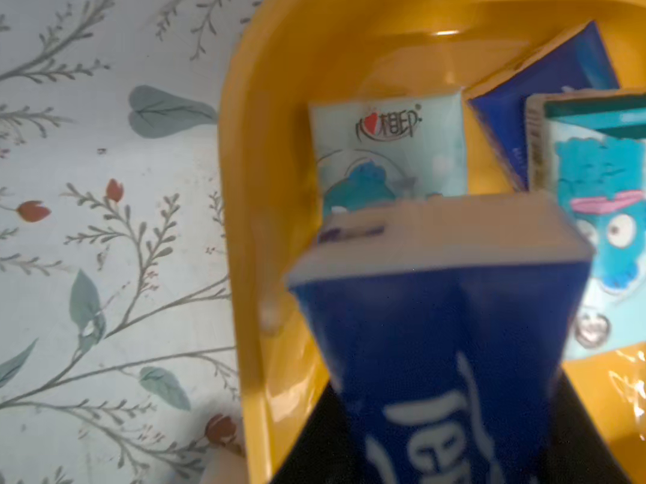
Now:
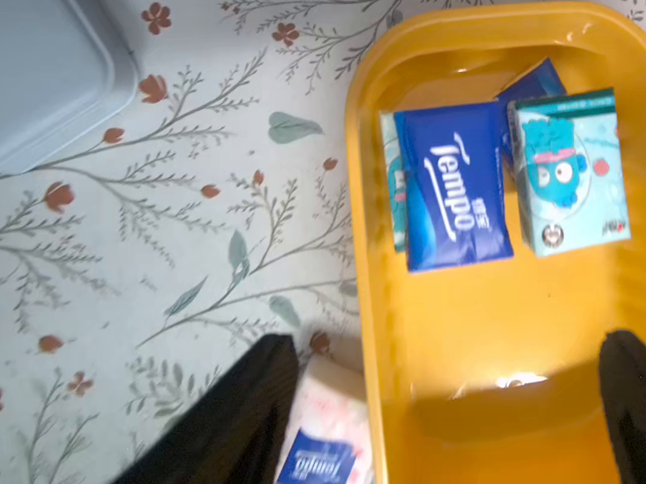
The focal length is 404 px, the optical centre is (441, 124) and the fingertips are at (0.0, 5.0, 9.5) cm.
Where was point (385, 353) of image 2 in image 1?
out of view
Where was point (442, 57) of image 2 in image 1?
[416, 9]
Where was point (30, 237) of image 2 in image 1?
out of view
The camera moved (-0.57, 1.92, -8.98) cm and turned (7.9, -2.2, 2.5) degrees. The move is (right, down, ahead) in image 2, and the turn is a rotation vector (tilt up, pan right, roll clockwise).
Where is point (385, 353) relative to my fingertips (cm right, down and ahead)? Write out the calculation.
In image 1: out of view, so can't triangulate
Depth ≈ 19.6 cm
Right of the camera ≈ -2.7 cm
Down from the camera ≈ 10.4 cm
Offset = (right, down, depth) - fingertips = (-2.7, 10.4, 19.6) - (0.0, 5.0, 9.5) = (-2.7, 5.4, 10.1) cm
Between the fingers? no
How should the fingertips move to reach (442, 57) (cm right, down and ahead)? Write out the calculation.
In image 1: (416, 9)
Lens distortion: small
Without the rotation = (416, 9) rotated by (-7.9, 2.2, -2.5) degrees = (428, 68)
Parallax in x = 428 - 442 = -14 px
Pixels from centre = 428 - 441 = -13 px
Depth = (focal length × move right - pixels from centre × move ahead) / parallax = (404 × (-0.57) - (-13) × (-8.98)) / (-14) = (-230.28 - 116.74) / (-14) = -347.02 / (-14) = 24.8 cm
Right of the camera ≈ 0.1 cm
Down from the camera ≈ -3.8 cm
Offset = (right, down, depth) - fingertips = (0.1, -3.8, 24.8) - (0.0, 5.0, 9.5) = (0.1, -8.8, 15.3) cm
Between the fingers? no
